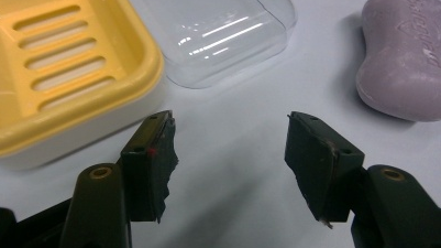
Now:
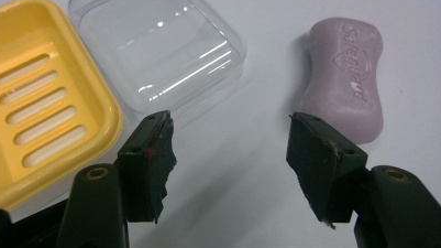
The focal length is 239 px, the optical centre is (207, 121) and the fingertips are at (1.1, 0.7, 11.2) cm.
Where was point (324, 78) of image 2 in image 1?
[389, 44]
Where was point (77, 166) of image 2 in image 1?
[98, 112]
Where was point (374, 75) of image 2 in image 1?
out of view
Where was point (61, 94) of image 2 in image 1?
[89, 44]
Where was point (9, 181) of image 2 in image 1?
[20, 118]
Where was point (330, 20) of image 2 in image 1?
out of view
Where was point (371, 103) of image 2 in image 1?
out of view
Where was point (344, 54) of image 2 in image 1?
[412, 22]
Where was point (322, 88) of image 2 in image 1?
[389, 53]
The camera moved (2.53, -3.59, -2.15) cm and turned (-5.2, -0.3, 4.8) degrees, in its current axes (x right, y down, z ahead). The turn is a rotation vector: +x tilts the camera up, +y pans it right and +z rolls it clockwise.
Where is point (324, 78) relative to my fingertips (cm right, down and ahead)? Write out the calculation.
Match in image 1: (389, 44)
Lens distortion: small
Without the rotation = (389, 44) rotated by (5.2, 0.3, -4.8) degrees = (390, 3)
Shift in y = 3 - 78 = -75 px
Pixels from centre = 3 - 121 = -118 px
Depth = (focal length * move down - pixels from centre * move ahead) / shift = (239 * (-3.59) - (-118) * (-2.15)) / (-75) = (-858.01 - 253.7) / (-75) = -1111.71 / (-75) = 14.8 cm
Right of the camera = (x - centre x) * depth / focal length = (324 - 207) * 14.8 / 239 = 7.2 cm
Down from the camera = (y - centre y) * depth / focal length = (78 - 121) * 14.8 / 239 = -2.7 cm
Offset = (right, down, depth) - fingertips = (7.2, -2.7, 14.8) - (1.1, 0.7, 11.2) = (6.1, -3.4, 3.6) cm
Would the fingertips close on that exact spot? no
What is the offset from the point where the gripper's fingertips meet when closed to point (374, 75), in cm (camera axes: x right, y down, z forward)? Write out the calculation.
Match in image 1: out of view, so can't triangulate
Depth by eye ~ 14.9 cm
Right of the camera = (x - centre x) * depth / focal length = (374 - 207) * 14.9 / 239 = 10.4 cm
Down from the camera = (y - centre y) * depth / focal length = (75 - 121) * 14.9 / 239 = -2.9 cm
Offset = (right, down, depth) - fingertips = (10.4, -2.9, 14.9) - (1.1, 0.7, 11.2) = (9.3, -3.6, 3.7) cm
Would the fingertips close on that exact spot? no
